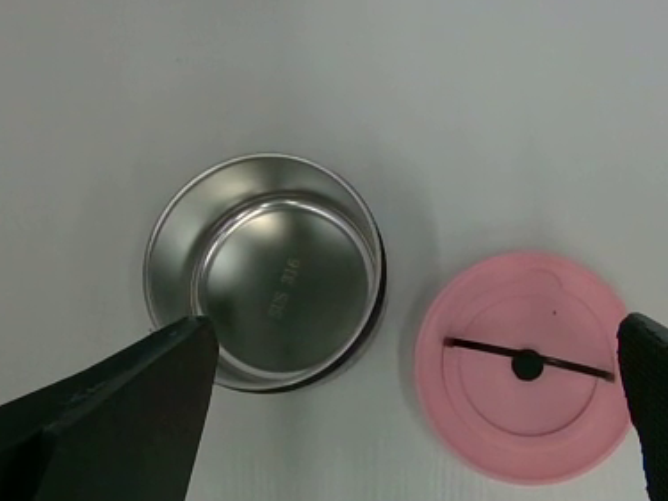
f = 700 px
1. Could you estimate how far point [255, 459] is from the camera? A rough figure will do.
around 39cm
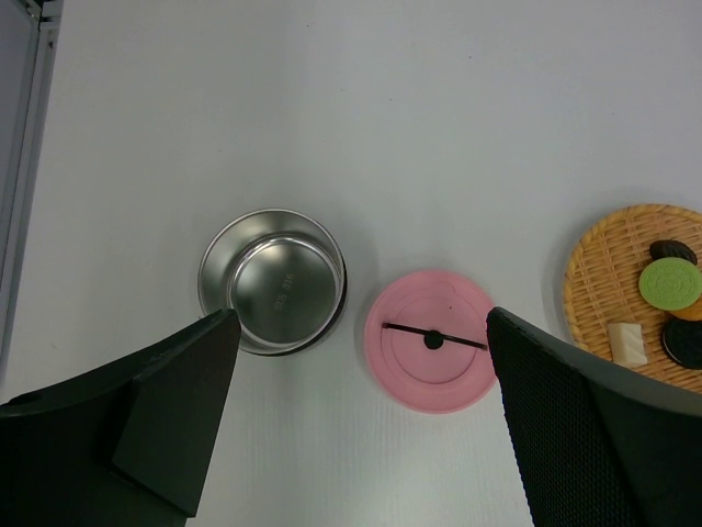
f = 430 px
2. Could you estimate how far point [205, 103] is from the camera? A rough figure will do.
around 46cm
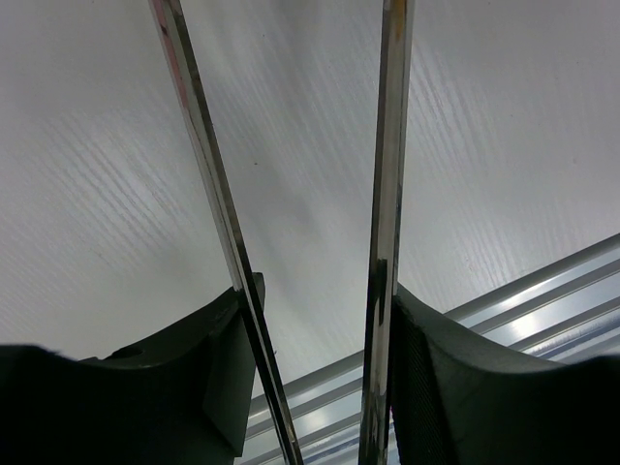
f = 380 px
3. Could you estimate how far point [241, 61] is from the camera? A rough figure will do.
around 15cm
